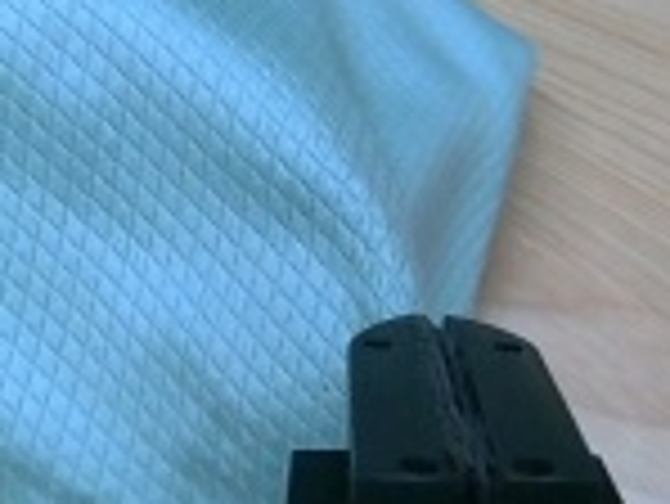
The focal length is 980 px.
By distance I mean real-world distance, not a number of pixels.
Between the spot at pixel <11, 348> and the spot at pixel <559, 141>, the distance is five inches.
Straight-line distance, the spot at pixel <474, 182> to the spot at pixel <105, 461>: four inches.
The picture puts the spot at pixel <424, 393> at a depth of four inches.
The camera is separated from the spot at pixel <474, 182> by seven inches.
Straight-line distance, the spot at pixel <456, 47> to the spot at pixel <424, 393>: five inches.
